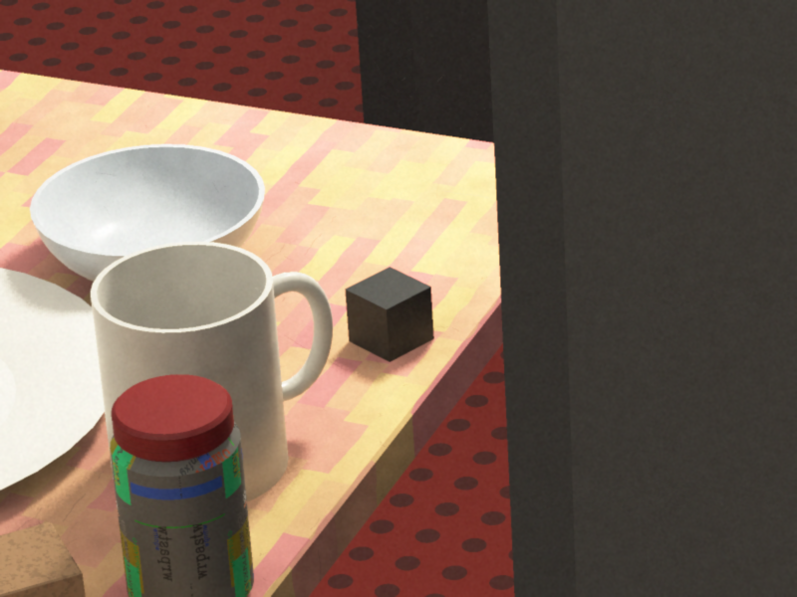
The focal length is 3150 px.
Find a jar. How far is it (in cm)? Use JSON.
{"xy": [180, 490], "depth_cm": 142.5}
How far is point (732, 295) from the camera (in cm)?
104.2
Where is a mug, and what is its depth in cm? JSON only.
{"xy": [213, 349], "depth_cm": 150.6}
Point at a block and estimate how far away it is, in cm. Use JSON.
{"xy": [390, 313], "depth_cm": 165.0}
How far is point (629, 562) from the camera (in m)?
0.982
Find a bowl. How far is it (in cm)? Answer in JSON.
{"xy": [144, 203], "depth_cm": 180.3}
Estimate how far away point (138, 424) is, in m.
1.424
